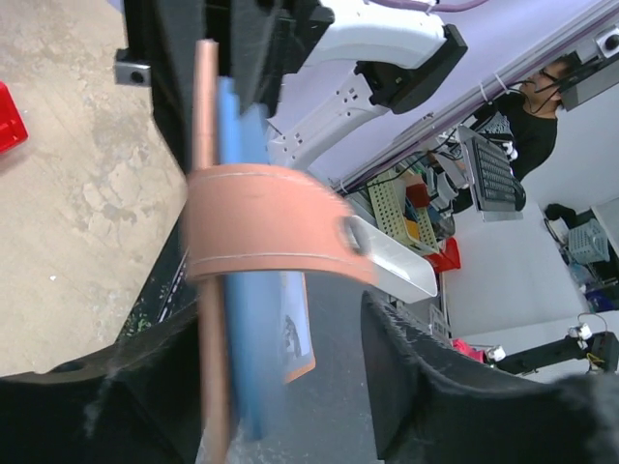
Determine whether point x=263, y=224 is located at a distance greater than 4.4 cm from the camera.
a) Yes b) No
a)
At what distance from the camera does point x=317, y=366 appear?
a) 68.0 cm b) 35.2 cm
a)
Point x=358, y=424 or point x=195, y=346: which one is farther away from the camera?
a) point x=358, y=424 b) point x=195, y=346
a)
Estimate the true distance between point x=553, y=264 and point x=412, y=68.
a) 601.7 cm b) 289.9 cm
b)
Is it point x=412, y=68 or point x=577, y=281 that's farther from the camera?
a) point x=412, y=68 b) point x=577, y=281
b)
